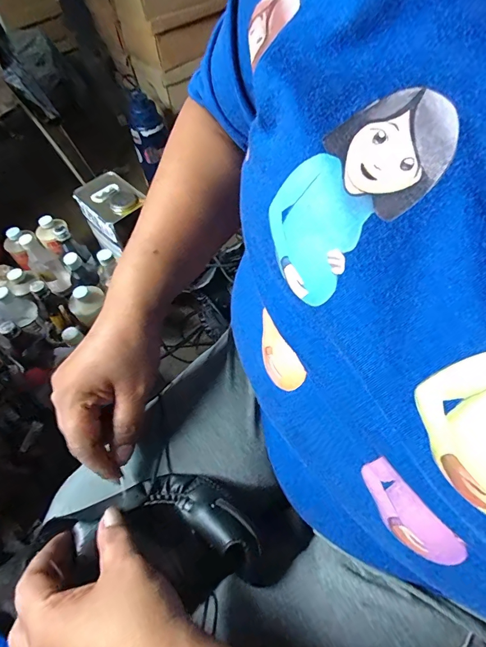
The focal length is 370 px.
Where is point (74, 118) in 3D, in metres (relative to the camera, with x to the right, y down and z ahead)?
(-0.574, -0.700, 1.280)

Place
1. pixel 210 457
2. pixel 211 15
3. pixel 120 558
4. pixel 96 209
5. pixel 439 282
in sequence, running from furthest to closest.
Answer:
pixel 211 15, pixel 96 209, pixel 210 457, pixel 120 558, pixel 439 282

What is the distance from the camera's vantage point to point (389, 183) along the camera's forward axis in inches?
5.39

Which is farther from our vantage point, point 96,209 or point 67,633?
point 96,209

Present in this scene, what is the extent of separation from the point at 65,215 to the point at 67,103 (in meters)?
0.35

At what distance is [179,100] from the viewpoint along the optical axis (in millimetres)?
998

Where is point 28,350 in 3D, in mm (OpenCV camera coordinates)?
(-408, 52, 713)

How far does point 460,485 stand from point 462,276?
0.07m

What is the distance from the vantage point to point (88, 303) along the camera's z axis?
776 mm

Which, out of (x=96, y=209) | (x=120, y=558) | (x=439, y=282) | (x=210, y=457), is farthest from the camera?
(x=96, y=209)

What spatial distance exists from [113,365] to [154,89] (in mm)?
1000

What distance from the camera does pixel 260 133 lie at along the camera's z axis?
17.2cm

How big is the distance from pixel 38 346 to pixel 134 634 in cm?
65.5

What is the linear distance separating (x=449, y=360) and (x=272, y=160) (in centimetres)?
11.0

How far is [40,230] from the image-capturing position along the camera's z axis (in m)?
0.90

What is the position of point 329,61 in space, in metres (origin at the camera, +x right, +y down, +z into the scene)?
(0.035, -0.105, 0.150)

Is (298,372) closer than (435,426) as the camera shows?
No

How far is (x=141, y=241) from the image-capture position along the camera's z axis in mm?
296

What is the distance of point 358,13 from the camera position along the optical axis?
0.14m

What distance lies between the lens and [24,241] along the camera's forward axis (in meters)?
0.82

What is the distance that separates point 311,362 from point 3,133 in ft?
4.84

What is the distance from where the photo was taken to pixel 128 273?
29.0cm

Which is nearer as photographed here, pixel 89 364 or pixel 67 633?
pixel 67 633
